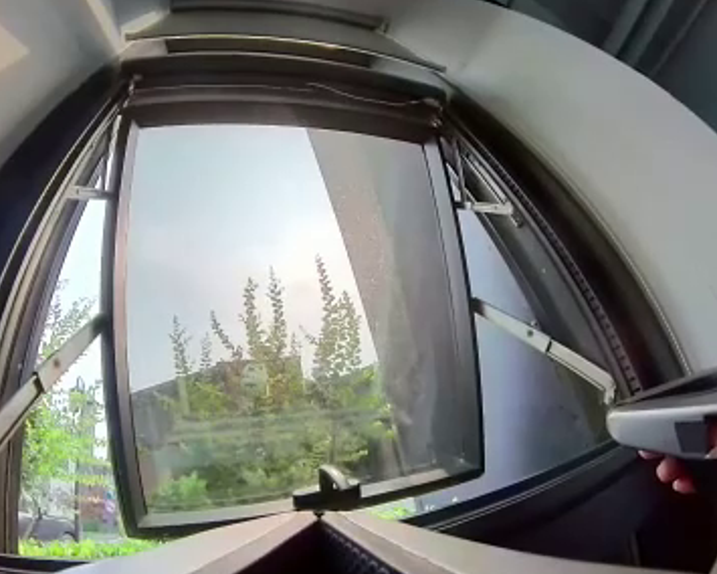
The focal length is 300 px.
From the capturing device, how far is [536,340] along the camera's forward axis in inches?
18.58

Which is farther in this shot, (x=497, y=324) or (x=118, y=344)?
(x=497, y=324)

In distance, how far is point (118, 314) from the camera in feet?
1.283

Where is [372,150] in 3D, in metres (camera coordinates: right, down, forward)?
(0.035, -0.310, 0.693)

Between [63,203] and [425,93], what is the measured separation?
0.713 meters

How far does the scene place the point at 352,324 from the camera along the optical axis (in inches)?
22.23

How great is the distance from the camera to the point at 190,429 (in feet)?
1.329

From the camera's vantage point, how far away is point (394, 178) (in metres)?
0.696

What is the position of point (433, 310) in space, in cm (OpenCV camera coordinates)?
(15.9, 4.6, 64.5)

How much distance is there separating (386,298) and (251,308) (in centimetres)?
26.1

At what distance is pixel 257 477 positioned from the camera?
1.389 feet

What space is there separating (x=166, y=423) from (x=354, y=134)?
2.272 ft

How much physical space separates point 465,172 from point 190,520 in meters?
0.848

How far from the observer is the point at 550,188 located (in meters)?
0.479

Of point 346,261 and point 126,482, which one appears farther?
point 346,261

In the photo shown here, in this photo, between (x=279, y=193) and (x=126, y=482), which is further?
(x=279, y=193)

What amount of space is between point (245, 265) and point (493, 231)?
18.69 inches

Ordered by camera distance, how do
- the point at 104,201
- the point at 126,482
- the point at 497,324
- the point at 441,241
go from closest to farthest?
the point at 126,482 < the point at 104,201 < the point at 497,324 < the point at 441,241

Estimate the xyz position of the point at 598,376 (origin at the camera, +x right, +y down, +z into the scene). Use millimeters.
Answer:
(348, 109, 370)

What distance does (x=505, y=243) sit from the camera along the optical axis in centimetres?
57.1

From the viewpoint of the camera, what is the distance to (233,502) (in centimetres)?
39.5

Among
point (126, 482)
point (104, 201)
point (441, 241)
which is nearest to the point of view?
point (126, 482)

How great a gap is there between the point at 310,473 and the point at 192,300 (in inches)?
14.36
